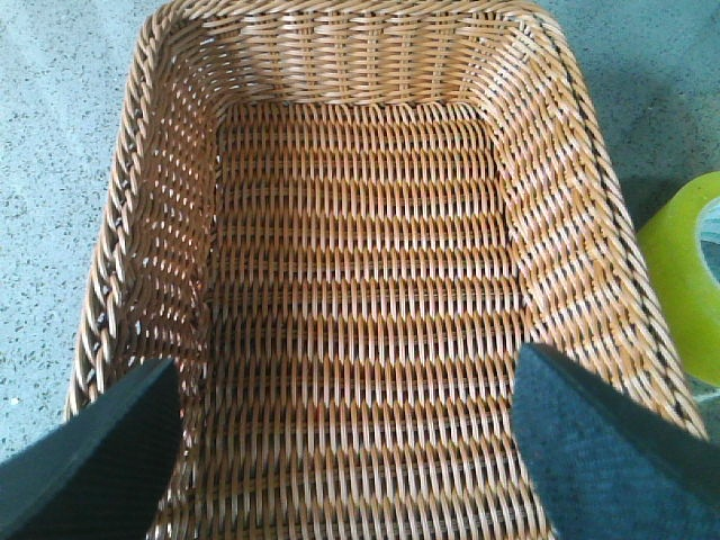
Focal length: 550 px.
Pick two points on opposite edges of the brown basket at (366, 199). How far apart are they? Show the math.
Real span ~ 24.5 cm
Opposite edges: (91, 269), (645, 269)
Span in pixels = 645 - 91 = 554 px
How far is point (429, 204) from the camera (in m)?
0.330
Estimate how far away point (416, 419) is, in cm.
27.4
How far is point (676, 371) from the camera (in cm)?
23.4
